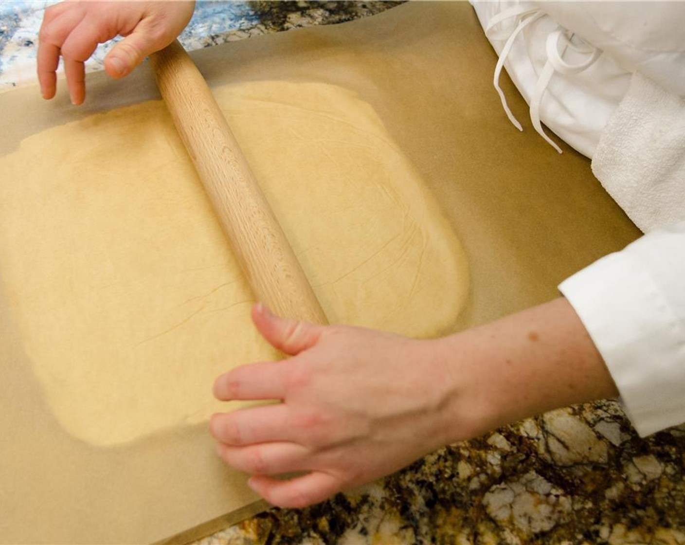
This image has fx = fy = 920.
> Judging from the image, how far is the wooden rolling pin at (234, 189) from the spot at pixel (54, 369)?
20 cm.
> Judging from the image, how far is the spot at pixel (583, 288) from the spot at pixel (173, 364)?
31 cm.
> Estimate the camera's range to the spot at pixel (583, 288).
63 cm.
> From the camera, how far is the spot at pixel (173, 364)?
72 cm.
